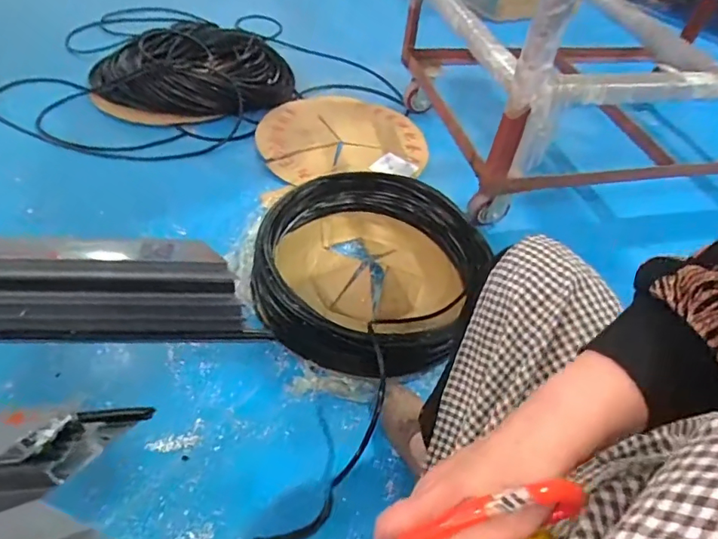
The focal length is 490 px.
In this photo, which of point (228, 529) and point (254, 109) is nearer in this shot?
point (228, 529)

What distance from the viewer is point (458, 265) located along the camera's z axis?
41.91 inches

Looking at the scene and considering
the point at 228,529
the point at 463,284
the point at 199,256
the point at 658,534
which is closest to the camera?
the point at 658,534

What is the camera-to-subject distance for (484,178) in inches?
41.35

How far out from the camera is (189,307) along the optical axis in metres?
0.394

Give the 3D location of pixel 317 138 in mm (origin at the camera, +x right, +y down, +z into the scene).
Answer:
(-119, -375, 1404)

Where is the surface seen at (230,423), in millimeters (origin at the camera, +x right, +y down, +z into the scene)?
(-211, 252, 808)

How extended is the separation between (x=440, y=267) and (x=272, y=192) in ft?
1.451

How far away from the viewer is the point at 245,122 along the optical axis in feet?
4.493

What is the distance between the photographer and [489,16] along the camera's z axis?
1980 mm

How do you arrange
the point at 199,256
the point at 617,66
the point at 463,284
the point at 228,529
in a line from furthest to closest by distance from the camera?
1. the point at 617,66
2. the point at 463,284
3. the point at 228,529
4. the point at 199,256

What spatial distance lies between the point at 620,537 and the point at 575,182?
40.19 inches

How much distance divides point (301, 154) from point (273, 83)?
28.4 cm

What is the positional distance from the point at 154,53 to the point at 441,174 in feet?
2.962

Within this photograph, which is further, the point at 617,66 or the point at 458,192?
the point at 617,66

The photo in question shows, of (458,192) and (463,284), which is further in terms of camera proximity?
(458,192)

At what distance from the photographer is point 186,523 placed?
0.704 m

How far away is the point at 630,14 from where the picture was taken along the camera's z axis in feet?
5.140

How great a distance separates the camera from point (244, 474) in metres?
0.755

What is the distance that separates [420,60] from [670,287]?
4.133 ft

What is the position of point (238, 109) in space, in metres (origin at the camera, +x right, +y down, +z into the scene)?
(-0.328, -0.438, 1.343)

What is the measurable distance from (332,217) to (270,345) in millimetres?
367

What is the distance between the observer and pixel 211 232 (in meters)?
1.103
